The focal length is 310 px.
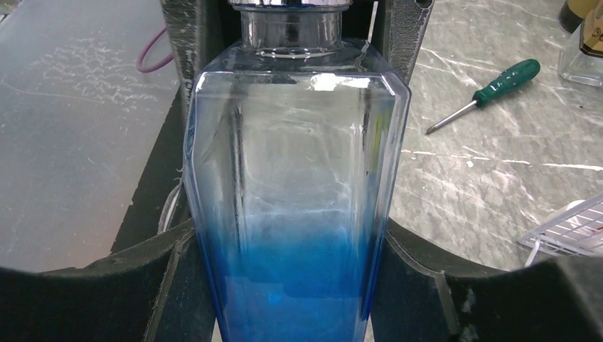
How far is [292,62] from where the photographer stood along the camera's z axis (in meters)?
0.089

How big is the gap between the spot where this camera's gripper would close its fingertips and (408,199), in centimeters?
21.3

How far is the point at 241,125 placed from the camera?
0.084 m

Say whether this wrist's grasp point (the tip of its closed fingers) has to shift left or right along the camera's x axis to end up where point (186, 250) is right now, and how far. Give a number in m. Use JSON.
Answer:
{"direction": "left", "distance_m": 0.030}

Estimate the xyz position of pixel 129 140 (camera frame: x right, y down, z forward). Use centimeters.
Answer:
(-22.9, -3.8, 39.5)

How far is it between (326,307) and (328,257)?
0.067ft

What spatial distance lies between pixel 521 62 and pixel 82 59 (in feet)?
2.034

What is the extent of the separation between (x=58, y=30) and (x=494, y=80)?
0.681 metres

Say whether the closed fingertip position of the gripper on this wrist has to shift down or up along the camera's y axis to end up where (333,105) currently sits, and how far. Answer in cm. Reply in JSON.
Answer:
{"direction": "up", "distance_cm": 3.6}

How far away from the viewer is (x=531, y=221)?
1.006 ft

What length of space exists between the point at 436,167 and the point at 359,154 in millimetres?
285

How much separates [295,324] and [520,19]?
0.520m

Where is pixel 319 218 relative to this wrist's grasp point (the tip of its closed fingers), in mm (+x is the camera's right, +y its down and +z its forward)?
(9, -4, -56)

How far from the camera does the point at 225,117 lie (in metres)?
0.084

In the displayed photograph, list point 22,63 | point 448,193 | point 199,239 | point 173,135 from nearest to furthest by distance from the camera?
point 199,239
point 448,193
point 173,135
point 22,63

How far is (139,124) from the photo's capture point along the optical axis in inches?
15.95

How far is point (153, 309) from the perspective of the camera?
7.3 cm

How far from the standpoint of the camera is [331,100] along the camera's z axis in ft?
0.274

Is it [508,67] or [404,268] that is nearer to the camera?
[404,268]

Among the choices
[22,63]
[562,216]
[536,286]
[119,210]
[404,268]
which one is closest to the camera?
[536,286]

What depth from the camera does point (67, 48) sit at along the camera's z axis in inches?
19.38

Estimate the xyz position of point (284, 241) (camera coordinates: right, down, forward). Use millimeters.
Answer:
(-7, 22, 95)

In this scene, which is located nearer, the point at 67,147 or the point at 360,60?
the point at 360,60

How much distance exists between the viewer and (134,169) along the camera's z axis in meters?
0.374

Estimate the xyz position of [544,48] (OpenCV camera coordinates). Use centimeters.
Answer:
(31.5, -16.0, 40.6)

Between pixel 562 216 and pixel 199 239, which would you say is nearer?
pixel 199 239

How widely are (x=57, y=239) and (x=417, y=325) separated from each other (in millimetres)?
412
